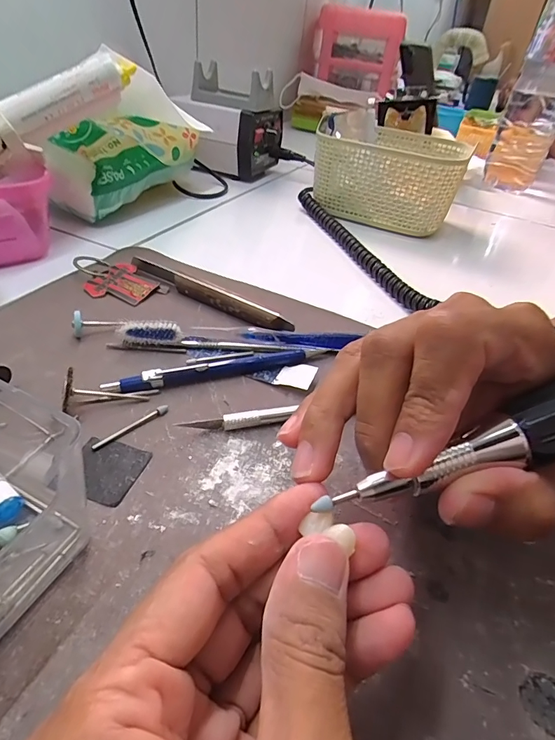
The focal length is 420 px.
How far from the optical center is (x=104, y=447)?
20.2cm

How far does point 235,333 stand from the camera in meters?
0.278

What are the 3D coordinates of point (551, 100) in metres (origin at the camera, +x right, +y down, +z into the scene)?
(0.382, -0.376, 0.583)

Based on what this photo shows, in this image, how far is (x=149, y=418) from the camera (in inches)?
8.61

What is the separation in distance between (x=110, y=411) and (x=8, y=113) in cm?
24.1

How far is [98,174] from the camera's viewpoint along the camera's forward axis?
37.9cm

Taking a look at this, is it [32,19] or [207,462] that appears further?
[32,19]

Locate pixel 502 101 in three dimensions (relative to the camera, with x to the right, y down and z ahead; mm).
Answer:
(585, -696, 1083)

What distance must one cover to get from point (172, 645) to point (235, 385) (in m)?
0.162

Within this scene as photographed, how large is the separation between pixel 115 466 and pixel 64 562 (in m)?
0.047

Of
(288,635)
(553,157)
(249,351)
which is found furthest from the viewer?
(553,157)

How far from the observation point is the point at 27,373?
23.7 cm

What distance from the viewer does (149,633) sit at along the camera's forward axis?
95mm

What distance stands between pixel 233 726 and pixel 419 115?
681mm

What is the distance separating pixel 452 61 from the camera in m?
2.085

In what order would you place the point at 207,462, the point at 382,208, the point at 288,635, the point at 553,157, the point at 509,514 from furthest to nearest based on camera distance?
the point at 553,157 > the point at 382,208 > the point at 207,462 > the point at 509,514 > the point at 288,635

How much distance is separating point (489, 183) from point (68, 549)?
2.523 ft

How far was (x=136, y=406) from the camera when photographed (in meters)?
0.226

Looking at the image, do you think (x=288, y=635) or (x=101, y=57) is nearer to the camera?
(x=288, y=635)

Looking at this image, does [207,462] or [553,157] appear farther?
[553,157]

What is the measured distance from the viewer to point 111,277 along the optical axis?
32.1 cm

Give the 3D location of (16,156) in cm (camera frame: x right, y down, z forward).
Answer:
(-19.3, -15.8, 30.9)

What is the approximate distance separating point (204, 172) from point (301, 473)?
51.0 centimetres
